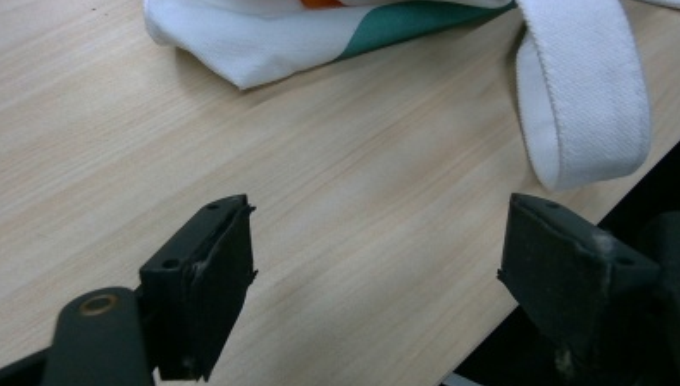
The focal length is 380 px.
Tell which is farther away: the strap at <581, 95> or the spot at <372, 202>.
spot at <372, 202>

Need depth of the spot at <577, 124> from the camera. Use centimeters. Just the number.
11

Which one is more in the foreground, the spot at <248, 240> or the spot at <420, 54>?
spot at <248, 240>

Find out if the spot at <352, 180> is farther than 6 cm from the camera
yes

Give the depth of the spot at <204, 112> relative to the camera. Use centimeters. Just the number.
17

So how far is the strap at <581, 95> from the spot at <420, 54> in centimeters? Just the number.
9

